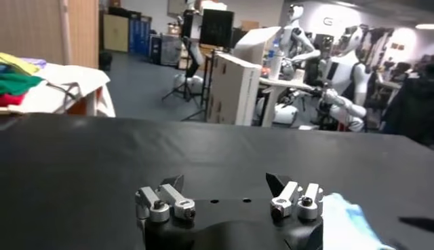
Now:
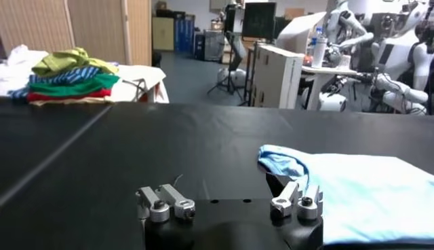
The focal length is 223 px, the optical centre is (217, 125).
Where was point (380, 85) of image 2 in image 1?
[329, 100]
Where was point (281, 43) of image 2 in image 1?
[238, 52]
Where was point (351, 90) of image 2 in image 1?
[301, 101]
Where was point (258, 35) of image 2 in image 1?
[216, 43]
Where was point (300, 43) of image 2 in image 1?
[256, 55]
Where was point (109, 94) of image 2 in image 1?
[17, 103]
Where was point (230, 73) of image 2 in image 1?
[187, 79]
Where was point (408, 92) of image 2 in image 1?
[351, 107]
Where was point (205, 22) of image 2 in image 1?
[162, 25]
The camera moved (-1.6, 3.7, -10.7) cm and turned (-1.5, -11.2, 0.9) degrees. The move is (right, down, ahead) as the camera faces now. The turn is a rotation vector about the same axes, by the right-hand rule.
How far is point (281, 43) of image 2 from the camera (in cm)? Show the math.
Match in image 1: (238, 52)
Lens distortion: small
With the camera's turn undone = (238, 52) rotated by (1.5, 11.2, -0.9) degrees = (283, 42)
Parallax in x = 283 - 281 = 2 px, too small to triangulate
Depth by eye ≈ 288.4 cm
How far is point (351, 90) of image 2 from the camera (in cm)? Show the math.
Match in image 1: (301, 101)
Lens distortion: small
With the camera's turn undone = (301, 101) rotated by (1.5, 11.2, -0.9) degrees = (355, 90)
Parallax in x = 355 - 351 = 4 px, too small to triangulate
Depth by eye ≈ 406.4 cm
